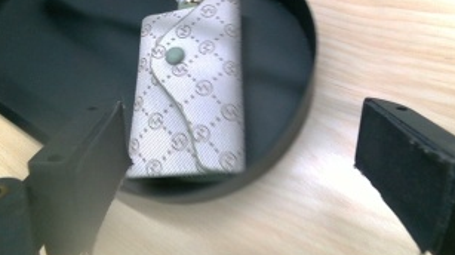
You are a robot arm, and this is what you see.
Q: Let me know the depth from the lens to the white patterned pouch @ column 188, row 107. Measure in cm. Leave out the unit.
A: 16.2
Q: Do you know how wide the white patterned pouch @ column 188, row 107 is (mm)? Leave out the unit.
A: 57
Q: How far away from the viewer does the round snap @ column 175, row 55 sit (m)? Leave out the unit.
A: 0.172
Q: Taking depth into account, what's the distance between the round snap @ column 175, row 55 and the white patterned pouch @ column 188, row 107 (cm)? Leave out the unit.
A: 3.0
